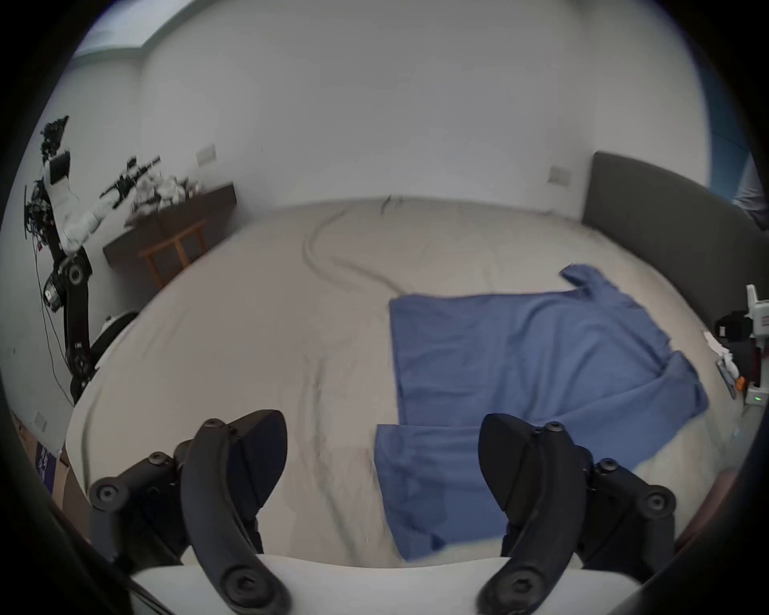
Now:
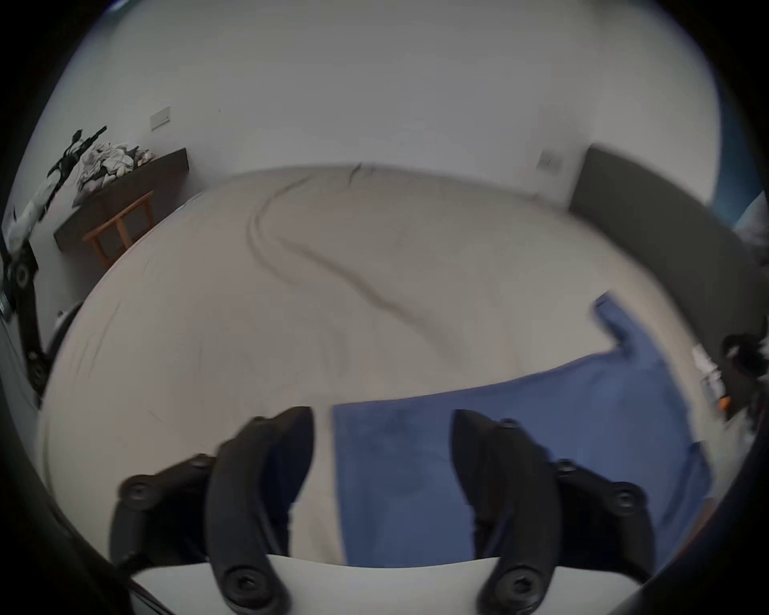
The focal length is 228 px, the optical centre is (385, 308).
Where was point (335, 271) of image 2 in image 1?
[372, 275]
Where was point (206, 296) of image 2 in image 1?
[281, 290]
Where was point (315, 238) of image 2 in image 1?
[357, 254]
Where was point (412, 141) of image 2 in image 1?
[432, 173]
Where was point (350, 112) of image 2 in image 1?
[377, 152]
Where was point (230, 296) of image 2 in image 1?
[300, 290]
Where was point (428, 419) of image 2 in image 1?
[430, 351]
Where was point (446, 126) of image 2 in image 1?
[460, 157]
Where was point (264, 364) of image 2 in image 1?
[327, 324]
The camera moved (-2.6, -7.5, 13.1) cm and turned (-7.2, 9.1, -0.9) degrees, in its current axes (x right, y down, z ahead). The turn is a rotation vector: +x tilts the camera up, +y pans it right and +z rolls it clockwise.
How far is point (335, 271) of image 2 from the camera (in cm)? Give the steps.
In image 1: (372, 275)
Lens distortion: small
With the camera's turn undone = (372, 275) rotated by (7.2, -9.1, 0.9) degrees = (335, 243)
Parallax in y = 243 - 271 = -28 px
Pixels from centre = 243 - 308 = -65 px
Depth = (focal length · move down - pixels from centre · move ahead) / parallax = (228 · (-7.5) - (-65) · 13.1) / (-28) = (-1710 - (-851.5)) / (-28) = -858.5 / (-28) = 30.7 cm
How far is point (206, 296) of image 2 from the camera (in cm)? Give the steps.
In image 1: (281, 290)
Lens distortion: too large to triangulate
Depth by eye ≈ 25.8 cm
